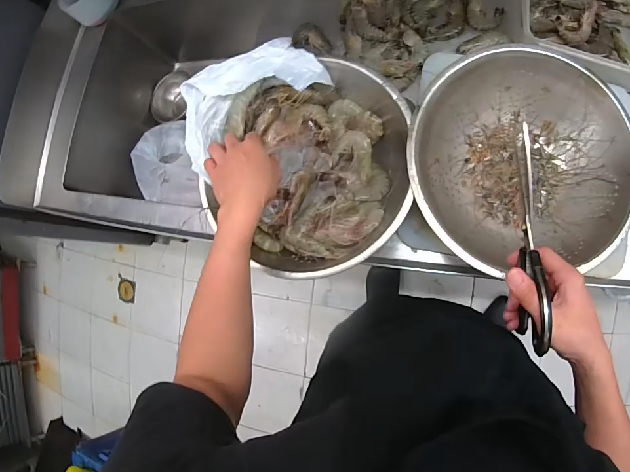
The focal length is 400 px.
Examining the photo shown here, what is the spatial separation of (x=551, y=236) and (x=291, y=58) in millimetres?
476

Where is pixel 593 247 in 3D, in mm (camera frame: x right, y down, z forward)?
(367, 21, 443)

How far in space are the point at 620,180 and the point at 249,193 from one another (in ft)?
1.676

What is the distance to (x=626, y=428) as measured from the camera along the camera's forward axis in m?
0.303

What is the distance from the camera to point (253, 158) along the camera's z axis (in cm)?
50.8

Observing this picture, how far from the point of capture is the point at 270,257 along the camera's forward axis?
2.007ft

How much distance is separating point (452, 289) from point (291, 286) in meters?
0.620

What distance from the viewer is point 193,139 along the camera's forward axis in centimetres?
58.9

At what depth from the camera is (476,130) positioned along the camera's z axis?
590 millimetres

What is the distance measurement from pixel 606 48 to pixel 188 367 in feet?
2.675

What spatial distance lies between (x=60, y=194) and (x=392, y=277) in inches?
44.10

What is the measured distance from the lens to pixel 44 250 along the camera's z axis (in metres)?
2.083

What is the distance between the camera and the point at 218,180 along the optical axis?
20.86 inches

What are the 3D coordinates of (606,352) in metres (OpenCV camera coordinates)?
(0.293, 0.128, 0.321)

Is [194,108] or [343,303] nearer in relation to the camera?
[194,108]

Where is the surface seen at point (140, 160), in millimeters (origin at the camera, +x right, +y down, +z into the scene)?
(-500, -203, 1054)

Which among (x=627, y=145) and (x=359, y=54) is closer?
(x=627, y=145)

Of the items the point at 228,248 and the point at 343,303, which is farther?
the point at 343,303

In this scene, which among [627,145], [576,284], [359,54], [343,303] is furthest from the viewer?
[343,303]

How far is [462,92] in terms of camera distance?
0.552m

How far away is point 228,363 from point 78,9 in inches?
39.28

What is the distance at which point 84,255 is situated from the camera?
1.938 m

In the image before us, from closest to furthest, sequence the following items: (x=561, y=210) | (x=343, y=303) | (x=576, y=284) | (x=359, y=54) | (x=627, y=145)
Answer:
(x=576, y=284) < (x=627, y=145) < (x=561, y=210) < (x=359, y=54) < (x=343, y=303)
